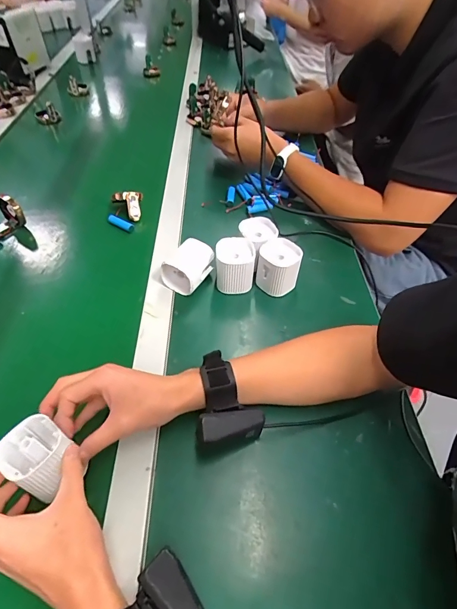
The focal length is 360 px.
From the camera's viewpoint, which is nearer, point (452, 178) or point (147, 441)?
point (147, 441)

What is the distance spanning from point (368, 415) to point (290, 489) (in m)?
0.131

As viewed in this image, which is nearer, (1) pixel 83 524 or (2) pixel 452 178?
(1) pixel 83 524

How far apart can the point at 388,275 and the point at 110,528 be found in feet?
2.121

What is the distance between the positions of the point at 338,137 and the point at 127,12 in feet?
5.450

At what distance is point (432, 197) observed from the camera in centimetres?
56.4

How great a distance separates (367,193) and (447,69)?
196 mm

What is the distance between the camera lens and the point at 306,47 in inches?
79.98

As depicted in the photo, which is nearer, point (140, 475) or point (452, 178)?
point (140, 475)

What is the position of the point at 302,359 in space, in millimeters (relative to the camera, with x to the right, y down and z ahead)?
(83, 61, 405)

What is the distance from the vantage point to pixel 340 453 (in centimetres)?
39.8

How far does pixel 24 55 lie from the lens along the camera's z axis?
1.137 m

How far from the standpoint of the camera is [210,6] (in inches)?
52.75

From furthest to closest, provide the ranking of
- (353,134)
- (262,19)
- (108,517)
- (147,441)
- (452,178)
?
(262,19) → (353,134) → (452,178) → (147,441) → (108,517)

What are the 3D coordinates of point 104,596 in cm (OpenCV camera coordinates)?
(-9.1, 21.5, 26.8)

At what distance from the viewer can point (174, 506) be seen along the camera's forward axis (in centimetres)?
35.6

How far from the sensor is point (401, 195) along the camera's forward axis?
57.8cm

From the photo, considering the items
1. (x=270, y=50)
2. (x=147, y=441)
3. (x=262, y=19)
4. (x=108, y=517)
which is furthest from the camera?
(x=262, y=19)

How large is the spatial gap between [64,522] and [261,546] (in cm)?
17.8

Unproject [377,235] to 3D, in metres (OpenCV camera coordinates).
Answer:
(0.242, -0.113, 0.590)

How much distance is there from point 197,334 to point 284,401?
0.524 ft

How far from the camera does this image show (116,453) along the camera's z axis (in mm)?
375

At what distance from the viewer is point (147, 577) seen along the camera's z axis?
0.281 m
